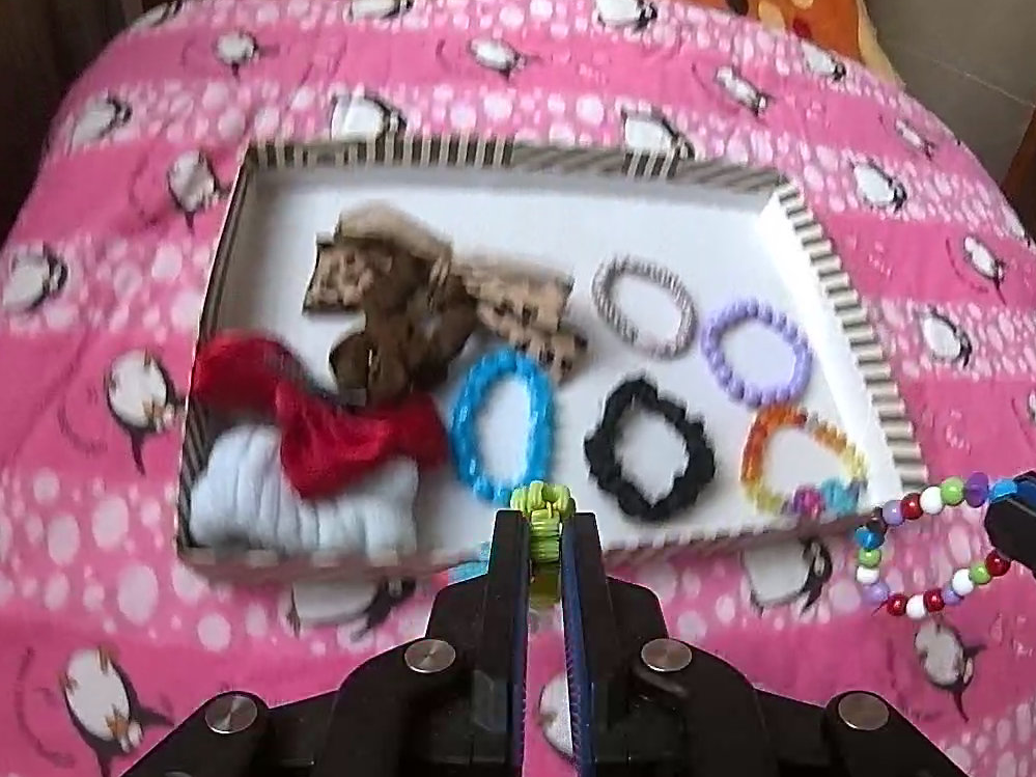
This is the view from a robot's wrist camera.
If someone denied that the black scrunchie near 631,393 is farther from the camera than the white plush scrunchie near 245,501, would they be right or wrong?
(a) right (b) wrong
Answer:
(b)
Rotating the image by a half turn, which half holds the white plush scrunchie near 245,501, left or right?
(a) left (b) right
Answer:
(b)
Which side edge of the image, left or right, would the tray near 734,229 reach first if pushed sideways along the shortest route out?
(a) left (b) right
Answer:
(b)
